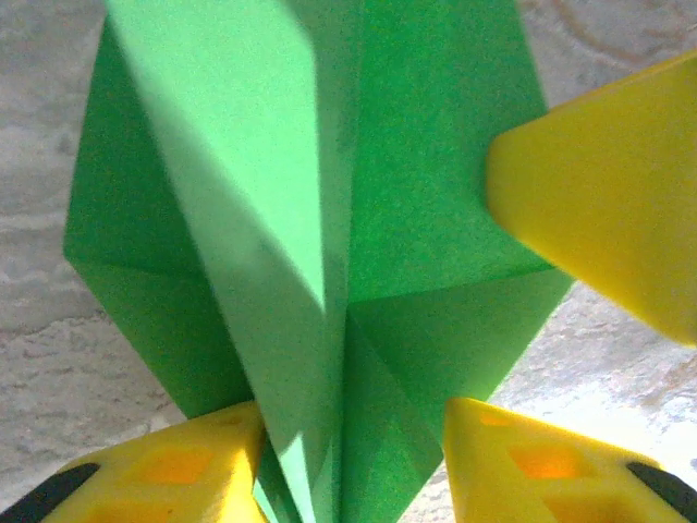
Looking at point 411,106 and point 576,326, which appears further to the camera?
point 576,326

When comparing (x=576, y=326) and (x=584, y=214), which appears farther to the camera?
(x=576, y=326)

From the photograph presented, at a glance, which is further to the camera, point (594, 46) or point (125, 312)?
point (594, 46)

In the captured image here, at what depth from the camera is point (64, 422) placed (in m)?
0.090

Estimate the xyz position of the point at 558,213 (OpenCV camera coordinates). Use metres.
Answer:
(0.030, -0.007, 0.063)

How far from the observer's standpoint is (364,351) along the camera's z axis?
8.3 cm

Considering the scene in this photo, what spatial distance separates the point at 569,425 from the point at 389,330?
125 millimetres

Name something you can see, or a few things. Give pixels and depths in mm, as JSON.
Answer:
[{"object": "paper", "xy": [414, 196], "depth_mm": 76}]

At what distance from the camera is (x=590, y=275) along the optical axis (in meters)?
0.059

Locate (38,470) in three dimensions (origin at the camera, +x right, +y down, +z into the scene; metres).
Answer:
(-0.067, 0.044, 0.090)

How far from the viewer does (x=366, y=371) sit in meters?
0.084

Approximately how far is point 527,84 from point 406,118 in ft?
0.069

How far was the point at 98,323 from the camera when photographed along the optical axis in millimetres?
89

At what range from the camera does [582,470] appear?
65mm

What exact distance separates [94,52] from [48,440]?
0.079 m

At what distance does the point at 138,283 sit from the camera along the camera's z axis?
0.254 feet

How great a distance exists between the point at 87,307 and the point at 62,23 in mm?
53

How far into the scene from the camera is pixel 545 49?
4.72 inches
